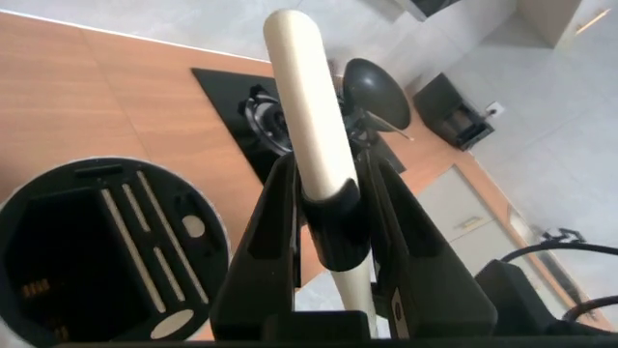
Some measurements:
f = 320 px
Operator: I'd like the distance from the camera to the spot at pixel column 603, row 101.
Robot: 1.538m
Operator: So which is further, the spot at pixel column 538, row 55 or the spot at pixel column 195, row 316?
Robot: The spot at pixel column 538, row 55
Operator: Give the 3D distance separating the spot at pixel column 195, row 316 and the spot at pixel column 250, row 19.
Robot: 0.704m
Operator: Depth of the spot at pixel column 493, row 26 from the viewer?
Robot: 1.640m
Operator: which of the spot at pixel column 169, row 312 and the spot at pixel column 250, row 19 does the camera see from farther away
Robot: The spot at pixel column 250, row 19
Operator: Where along the depth axis is the spot at pixel column 147, row 313, counting from the camera?
Robot: 0.189m
Operator: Please compute the straight-line distance between the spot at pixel column 147, row 313 and the spot at pixel column 538, row 55.
Robot: 2.067m
Operator: Measure how far the spot at pixel column 603, row 101 and the spot at pixel column 493, row 26 are from each other.
Robot: 0.644m
